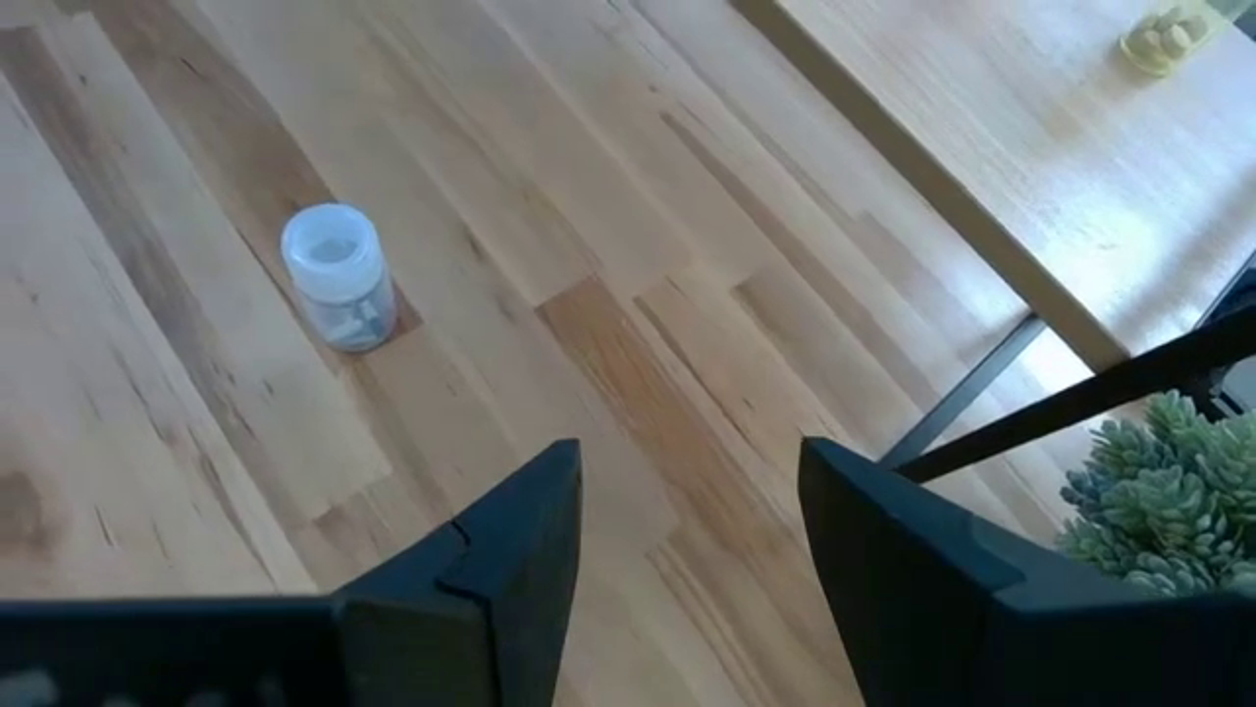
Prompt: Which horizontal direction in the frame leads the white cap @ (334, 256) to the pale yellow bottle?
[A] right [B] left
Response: A

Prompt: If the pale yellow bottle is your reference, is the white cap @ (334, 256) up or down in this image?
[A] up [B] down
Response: B

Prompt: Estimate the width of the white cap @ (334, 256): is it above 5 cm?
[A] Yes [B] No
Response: B

